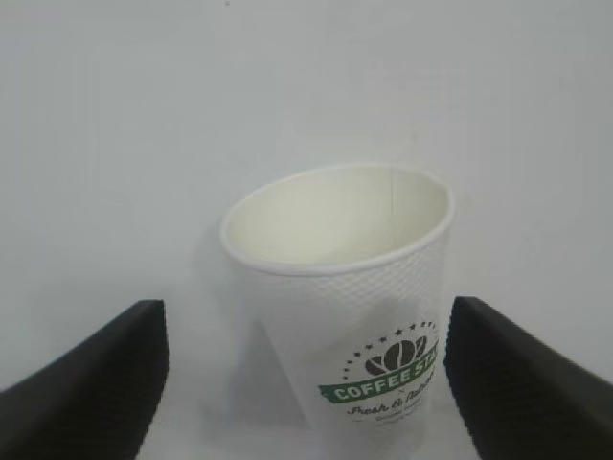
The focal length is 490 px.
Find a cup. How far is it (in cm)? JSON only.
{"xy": [354, 287], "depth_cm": 14.9}
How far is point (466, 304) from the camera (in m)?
0.113
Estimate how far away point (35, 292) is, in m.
0.349
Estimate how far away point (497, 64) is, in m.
0.228
